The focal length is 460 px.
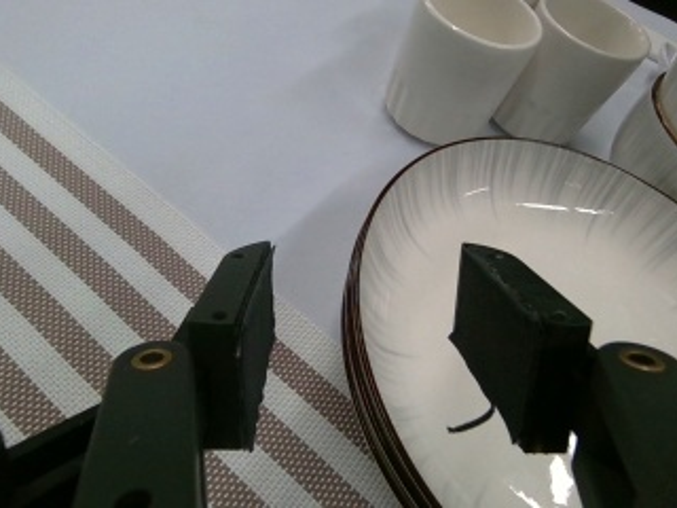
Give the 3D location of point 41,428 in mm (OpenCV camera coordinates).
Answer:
(-94, 55, 142)

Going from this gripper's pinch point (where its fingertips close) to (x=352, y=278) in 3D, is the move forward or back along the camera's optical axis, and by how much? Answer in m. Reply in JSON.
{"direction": "forward", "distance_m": 0.034}

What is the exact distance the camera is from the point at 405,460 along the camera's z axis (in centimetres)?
11.4

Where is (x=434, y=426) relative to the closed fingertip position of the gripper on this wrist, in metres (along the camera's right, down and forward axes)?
(0.026, 0.051, 0.044)

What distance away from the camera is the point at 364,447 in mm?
163

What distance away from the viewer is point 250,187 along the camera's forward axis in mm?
216

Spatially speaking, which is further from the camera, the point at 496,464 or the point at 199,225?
the point at 199,225

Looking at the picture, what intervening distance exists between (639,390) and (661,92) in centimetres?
21.4

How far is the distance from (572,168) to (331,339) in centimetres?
13.5

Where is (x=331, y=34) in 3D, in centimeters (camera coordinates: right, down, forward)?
(-0.5, -14.5, 30.2)

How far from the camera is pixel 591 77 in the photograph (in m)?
0.238

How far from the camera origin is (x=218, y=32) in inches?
10.90

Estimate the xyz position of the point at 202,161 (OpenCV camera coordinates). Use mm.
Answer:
(-65, -44, 218)

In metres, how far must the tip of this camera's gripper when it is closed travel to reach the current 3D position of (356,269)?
0.036

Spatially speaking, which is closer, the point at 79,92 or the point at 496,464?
the point at 496,464

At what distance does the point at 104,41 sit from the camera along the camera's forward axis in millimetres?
249

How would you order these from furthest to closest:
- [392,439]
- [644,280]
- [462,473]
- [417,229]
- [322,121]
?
[322,121], [644,280], [417,229], [462,473], [392,439]

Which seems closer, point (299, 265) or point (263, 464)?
point (263, 464)

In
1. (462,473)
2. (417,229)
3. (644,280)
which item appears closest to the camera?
(462,473)

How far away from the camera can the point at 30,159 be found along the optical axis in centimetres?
19.6

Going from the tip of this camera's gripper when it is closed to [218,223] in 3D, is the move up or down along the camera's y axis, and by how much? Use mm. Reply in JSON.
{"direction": "up", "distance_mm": 21}

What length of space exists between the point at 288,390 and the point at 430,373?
5.2 cm

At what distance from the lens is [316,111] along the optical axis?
0.842 ft

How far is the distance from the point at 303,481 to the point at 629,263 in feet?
0.569

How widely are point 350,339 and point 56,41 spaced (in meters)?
0.232

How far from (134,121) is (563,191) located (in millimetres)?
208

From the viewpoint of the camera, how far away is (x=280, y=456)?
155mm
